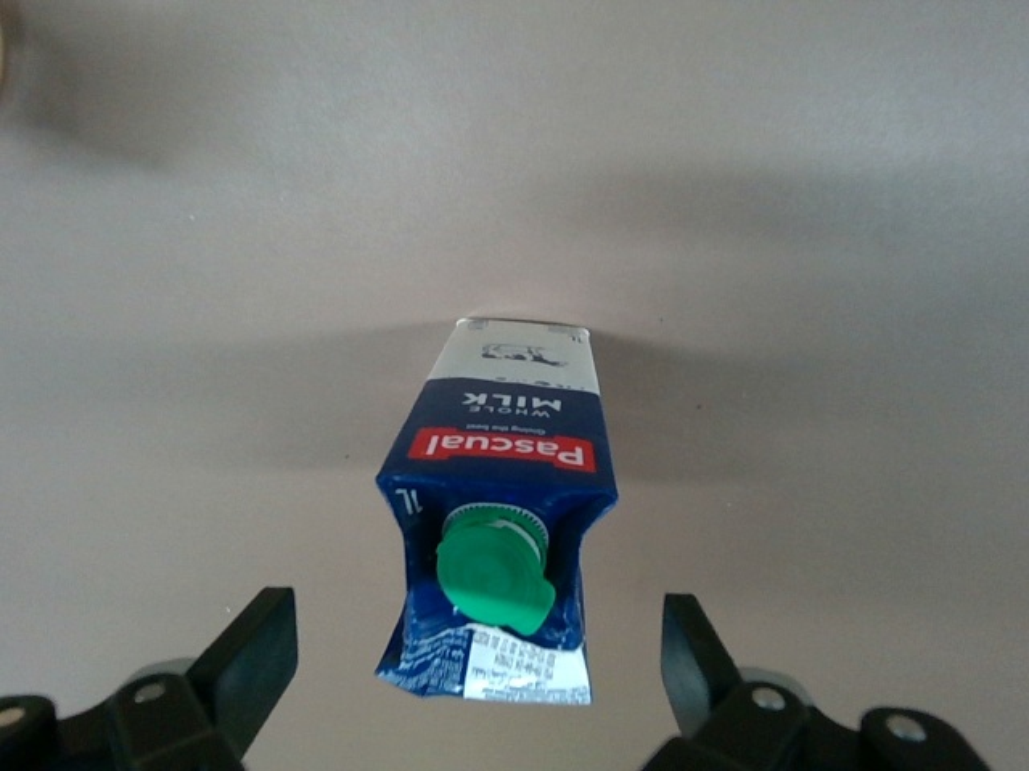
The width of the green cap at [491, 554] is 29 millimeters.
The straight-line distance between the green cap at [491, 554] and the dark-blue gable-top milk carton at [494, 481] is 21 millimeters.
